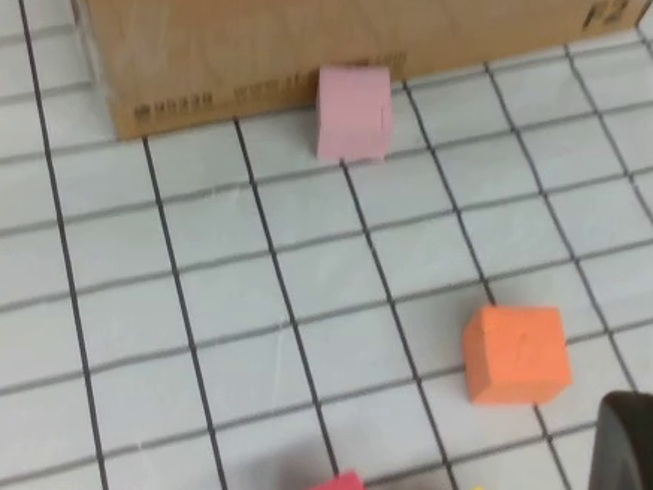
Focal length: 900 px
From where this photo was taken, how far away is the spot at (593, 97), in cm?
50 centimeters or so.

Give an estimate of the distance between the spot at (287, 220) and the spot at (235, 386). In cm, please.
It comes to 9 centimeters.

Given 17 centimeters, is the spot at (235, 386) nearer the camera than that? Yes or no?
No.

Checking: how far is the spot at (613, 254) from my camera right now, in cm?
Looks like 46 centimeters.

